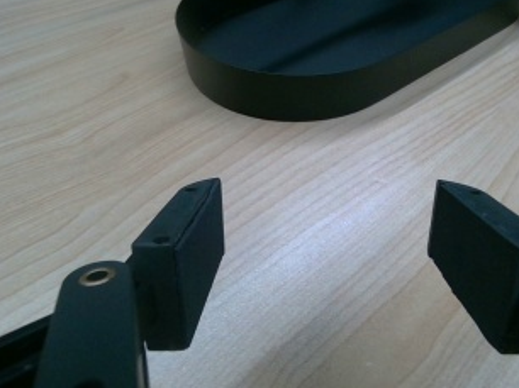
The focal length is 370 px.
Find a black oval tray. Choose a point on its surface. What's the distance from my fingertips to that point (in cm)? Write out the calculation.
Where the fingertips would meet: pixel (323, 209), depth ~ 11.4 cm
Black oval tray: pixel (302, 49), depth ~ 25.3 cm
Forward = object depth - fingertip depth = 25.3 - 11.4 = 13.9 cm
Right of the fingertips ~ -0.2 cm
Down from the fingertips ~ -10.1 cm
Distance = sqrt(forward**2 + right**2 + down**2) = sqrt(13.9**2 + (-0.2)**2 + (-10.1)**2) = 17.2 cm
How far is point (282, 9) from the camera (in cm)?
29.2
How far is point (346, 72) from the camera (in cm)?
19.3
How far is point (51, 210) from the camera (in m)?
0.170
